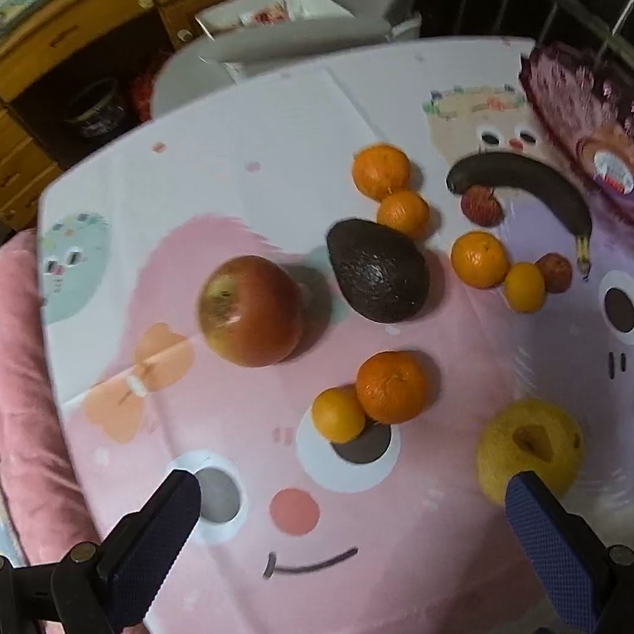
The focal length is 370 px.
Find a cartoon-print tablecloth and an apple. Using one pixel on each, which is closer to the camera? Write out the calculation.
Cartoon-print tablecloth: pixel (242, 565), depth: about 23.0 cm
Apple: pixel (251, 310), depth: about 20.1 cm
Compare the depths: 20.1 < 23.0
Closer to the camera: apple
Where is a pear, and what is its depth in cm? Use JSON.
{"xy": [530, 447], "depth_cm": 19.5}
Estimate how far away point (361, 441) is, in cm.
24.3
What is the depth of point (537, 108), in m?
0.209
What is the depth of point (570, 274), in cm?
23.9
